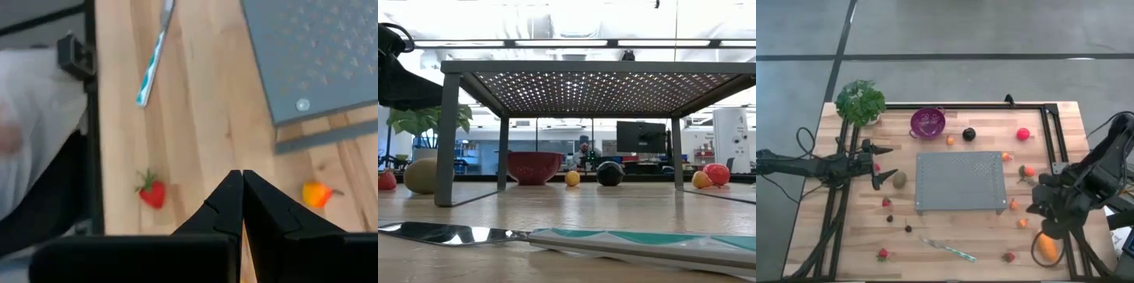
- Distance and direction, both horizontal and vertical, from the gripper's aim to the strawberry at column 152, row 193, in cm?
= left 9, down 11
